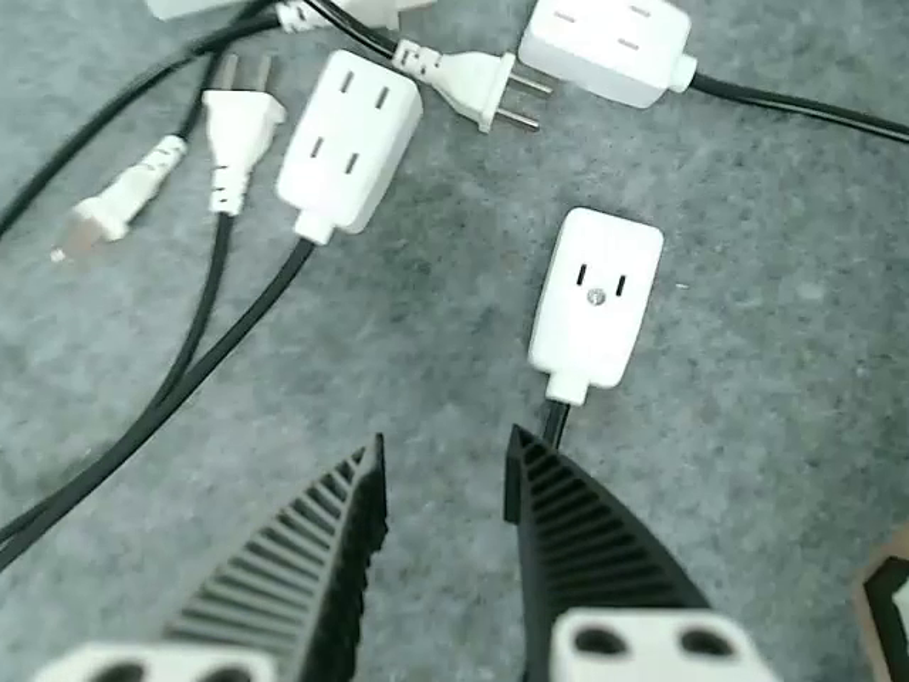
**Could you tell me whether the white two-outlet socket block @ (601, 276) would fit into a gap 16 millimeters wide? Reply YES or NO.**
NO

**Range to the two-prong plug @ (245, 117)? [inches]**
7.8 inches

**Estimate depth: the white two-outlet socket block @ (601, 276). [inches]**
7.5 inches

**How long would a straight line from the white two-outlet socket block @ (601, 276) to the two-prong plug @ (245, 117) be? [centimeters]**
11.8 centimeters

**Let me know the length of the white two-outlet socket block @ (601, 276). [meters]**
0.056 meters

